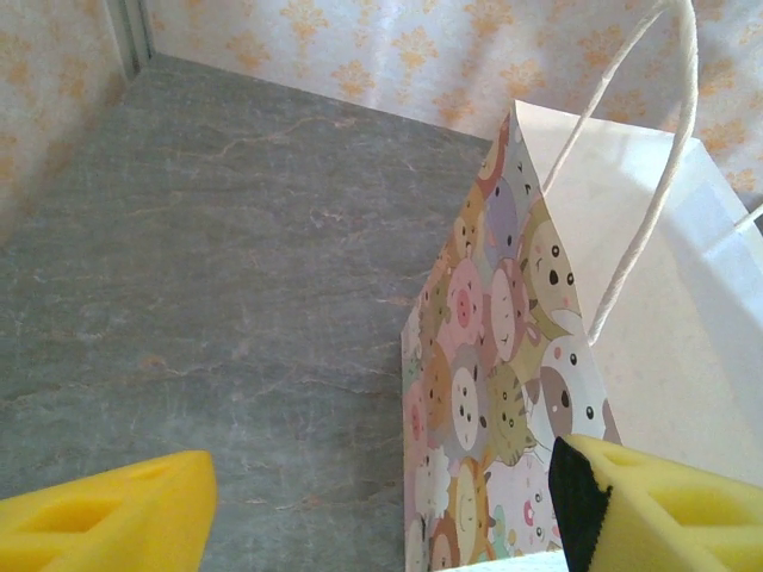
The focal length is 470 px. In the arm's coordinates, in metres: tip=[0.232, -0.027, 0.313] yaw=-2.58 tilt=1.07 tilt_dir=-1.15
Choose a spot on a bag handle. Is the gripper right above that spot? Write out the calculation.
Bag handle: at (687, 20)
Going straight down, the gripper lands at: (288, 564)
Error right in the image ≈ 0.069 m
Error up in the image ≈ 0.101 m
Image right, in the arm's axes = (cos(yaw), sin(yaw)) = (cos(-2.58), sin(-2.58)) = (-0.846, -0.533)
Image up, in the arm's axes = (-sin(yaw), cos(yaw)) = (0.533, -0.846)
Move = error right * image right + error up * image up = 0.069 * (-0.846, -0.533) + 0.101 * (0.533, -0.846) = (-0.005, -0.122) m
Goal = tip + move = (0.232, -0.027) + (-0.005, -0.122) = (0.227, -0.149) m
Distance to move = sqrt((-0.005)^2 + (-0.122)^2) = 0.122 m
Lined up (within 0.02 m)? 0.122 >= 0.02, so no
